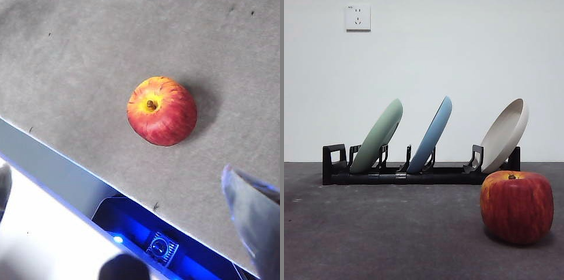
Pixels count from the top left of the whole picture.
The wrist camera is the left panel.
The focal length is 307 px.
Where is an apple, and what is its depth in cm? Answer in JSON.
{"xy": [162, 111], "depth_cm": 30.0}
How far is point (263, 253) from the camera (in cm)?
10.5
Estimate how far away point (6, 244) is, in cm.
40.4
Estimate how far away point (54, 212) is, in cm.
39.0
